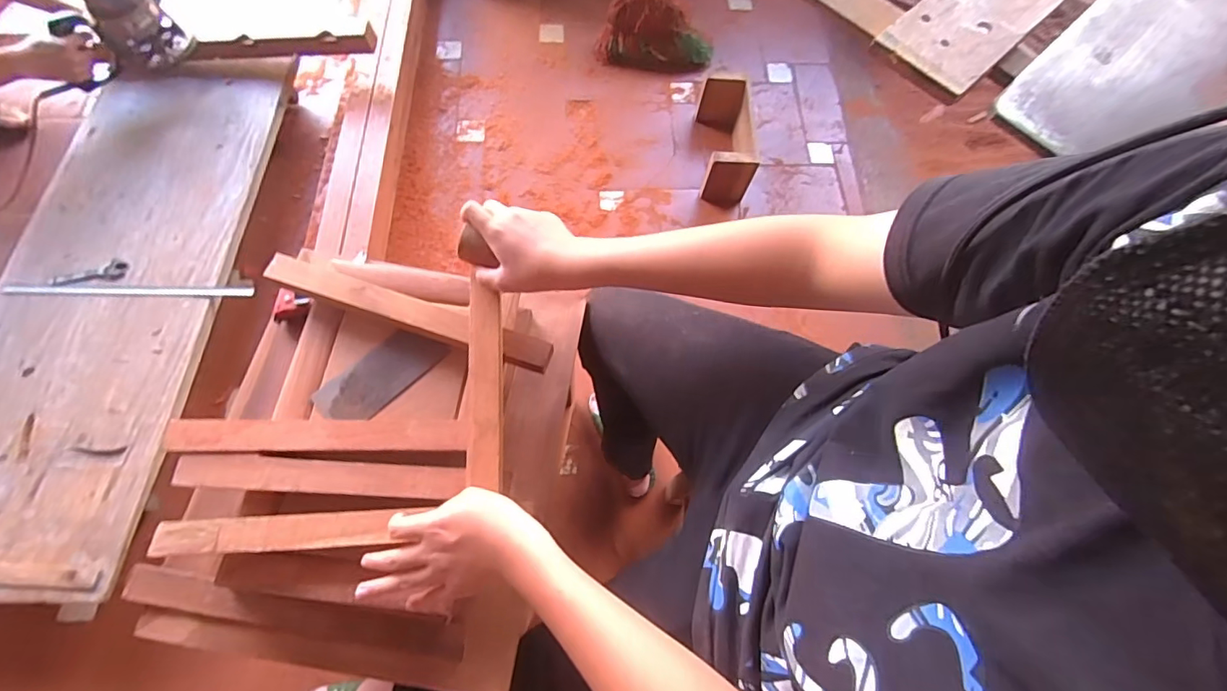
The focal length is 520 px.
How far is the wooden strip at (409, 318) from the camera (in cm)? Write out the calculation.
Edge pixels: (275, 255), (552, 349)
Physical span ≈ 33.7 cm
Apparent span = √((552 − 275)² + (349 − 255)²) = 293 px
Distance = focal length × physical span ÷ apparent span = 520 × 33.7 ÷ 293 = 59.8 cm
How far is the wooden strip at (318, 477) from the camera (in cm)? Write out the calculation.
Edge pixels: (176, 468), (464, 484)
Physical span ≈ 29.1 cm
Apparent span = √((464 − 176)² + (484 − 468)²) = 288 px
Distance = focal length × physical span ÷ apparent span = 520 × 29.1 ÷ 288 = 52.5 cm
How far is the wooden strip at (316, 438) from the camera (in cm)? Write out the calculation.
Edge pixels: (165, 436), (467, 434)
Physical span ≈ 31.2 cm
Apparent span = √((467 − 165)² + (436 − 434)²) = 302 px
Distance = focal length × physical span ÷ apparent span = 520 × 31.2 ÷ 302 = 53.7 cm
